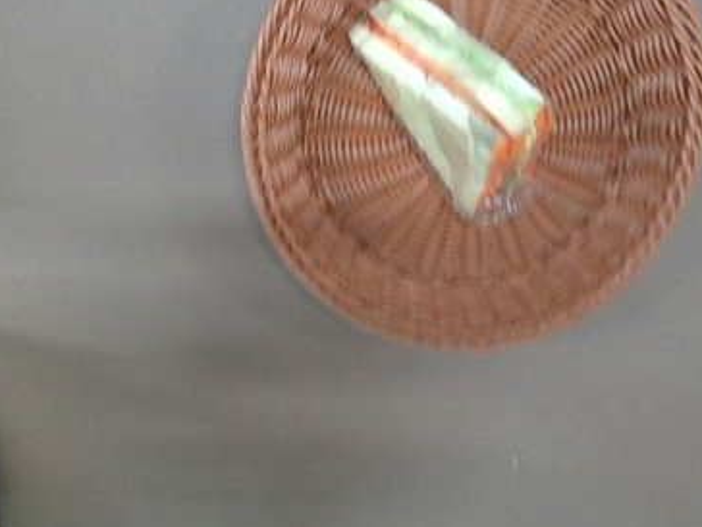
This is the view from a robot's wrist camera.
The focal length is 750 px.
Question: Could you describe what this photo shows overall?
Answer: The photo looks down on a plain grey surface with a round, reddish-brown woven basket near the top, partly cut off by the edge of the frame. Inside it lies a wedge-shaped sandwich with pale bread and orange and green layers. The picture is slightly blurry, and most of the surface around the basket is empty.

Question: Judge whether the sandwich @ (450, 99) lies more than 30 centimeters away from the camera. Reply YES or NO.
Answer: YES

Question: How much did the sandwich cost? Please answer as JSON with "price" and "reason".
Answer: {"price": null, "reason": "No price is visible, so the cost can't be told from the photo."}

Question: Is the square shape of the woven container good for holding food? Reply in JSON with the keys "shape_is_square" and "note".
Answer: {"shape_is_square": false, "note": "The woven container is round, not square, and it does have a food item resting in it."}

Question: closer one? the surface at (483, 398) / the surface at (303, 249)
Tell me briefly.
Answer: The surface at (303, 249), by the look of it.

